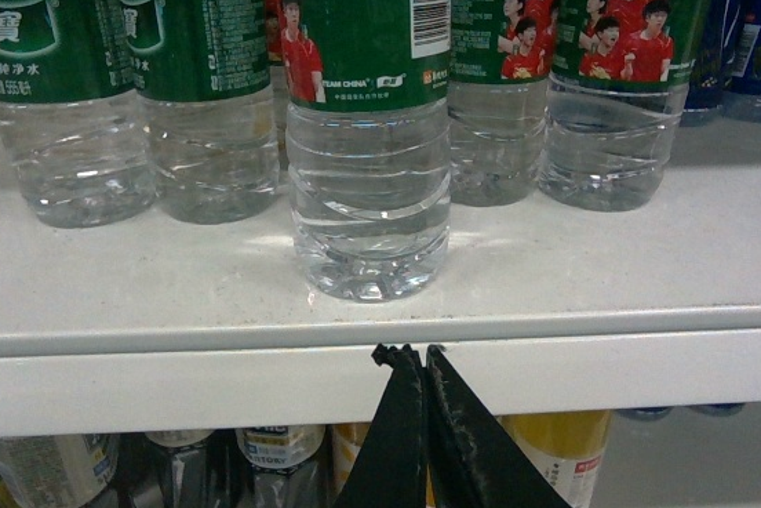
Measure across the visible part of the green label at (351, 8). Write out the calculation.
Physical span ≈ 5.0 cm
Edge pixels: (281, 8), (450, 8)
Span in the image = 450 - 281 = 169 px
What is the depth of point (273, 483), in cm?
38.5
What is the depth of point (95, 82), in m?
0.235
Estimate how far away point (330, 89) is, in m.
0.163
